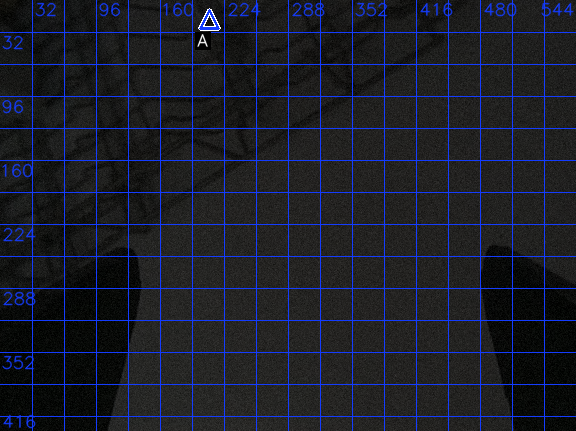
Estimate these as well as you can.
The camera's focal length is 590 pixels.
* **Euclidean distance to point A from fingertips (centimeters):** 33.9
